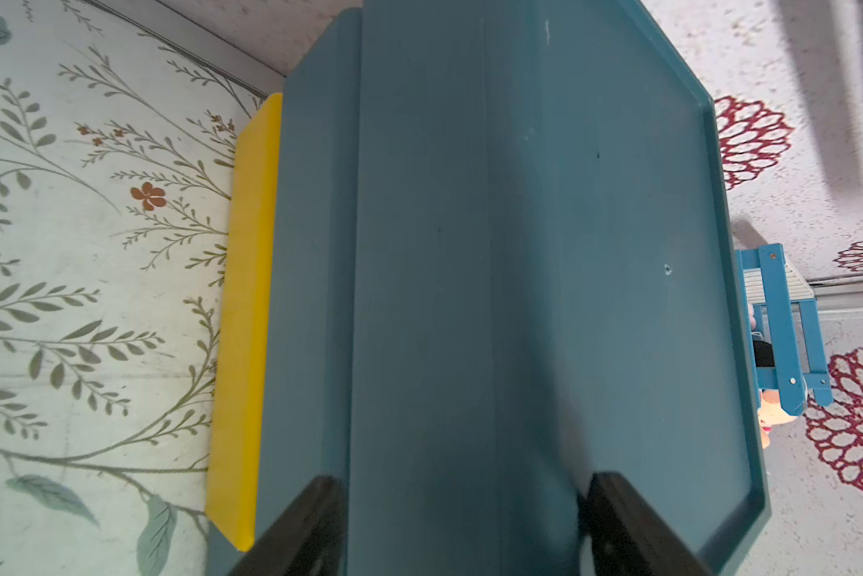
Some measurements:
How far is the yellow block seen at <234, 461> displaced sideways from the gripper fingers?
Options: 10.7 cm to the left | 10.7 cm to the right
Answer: 10.7 cm to the left
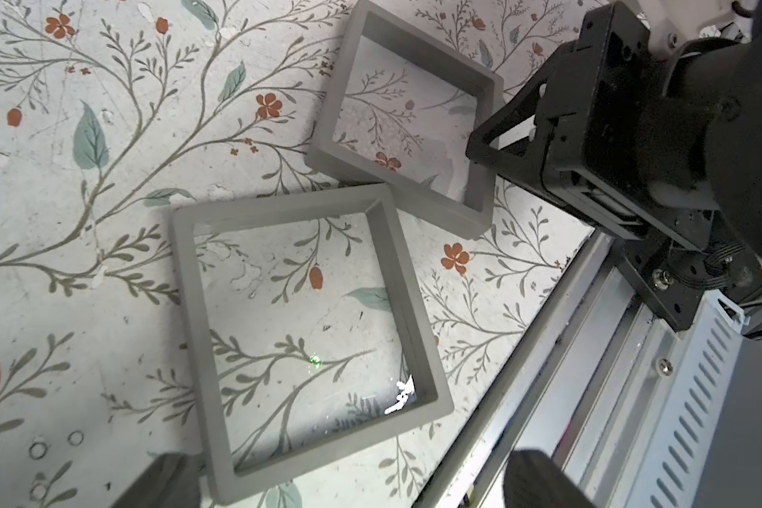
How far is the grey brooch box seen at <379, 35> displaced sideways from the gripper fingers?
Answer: 1.1 cm to the right.
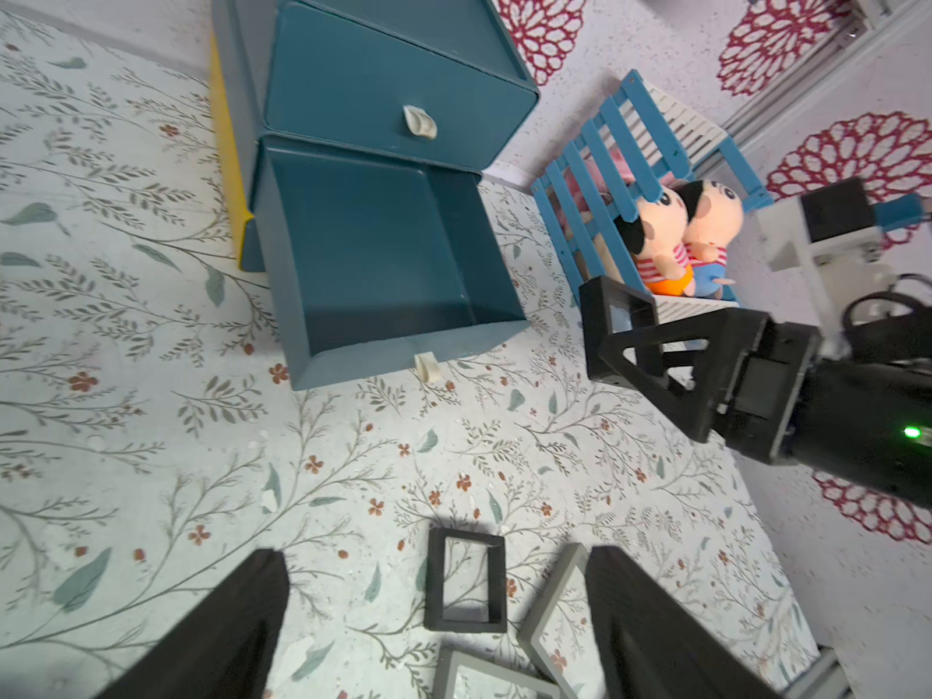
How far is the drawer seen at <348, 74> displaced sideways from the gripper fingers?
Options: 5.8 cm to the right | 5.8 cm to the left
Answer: 5.8 cm to the left
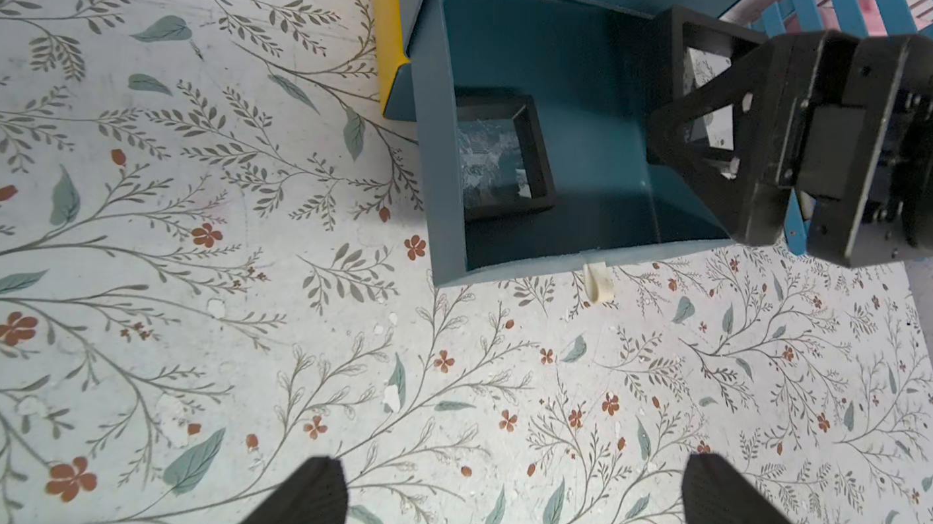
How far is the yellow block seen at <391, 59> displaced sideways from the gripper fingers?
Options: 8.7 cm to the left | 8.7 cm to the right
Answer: 8.7 cm to the left
